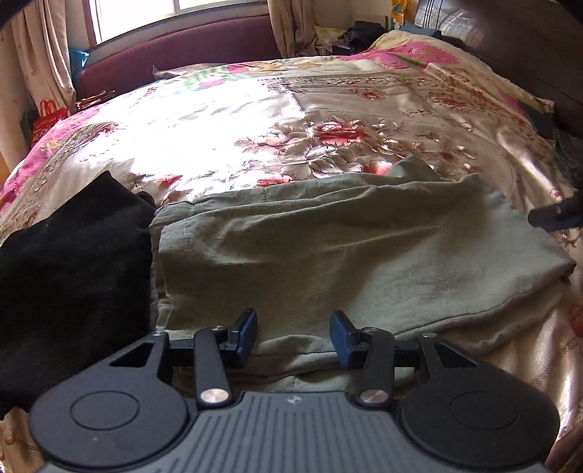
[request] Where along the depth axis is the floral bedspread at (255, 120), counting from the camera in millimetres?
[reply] 451 mm
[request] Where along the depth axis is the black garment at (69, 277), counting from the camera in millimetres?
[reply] 161 mm
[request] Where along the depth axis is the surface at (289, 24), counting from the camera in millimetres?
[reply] 1523 mm
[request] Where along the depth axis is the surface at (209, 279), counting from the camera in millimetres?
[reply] 164 mm
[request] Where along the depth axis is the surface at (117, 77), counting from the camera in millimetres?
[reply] 1362 mm
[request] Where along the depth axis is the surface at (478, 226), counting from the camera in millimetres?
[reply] 214 mm
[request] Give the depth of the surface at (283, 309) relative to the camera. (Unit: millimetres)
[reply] 163 mm
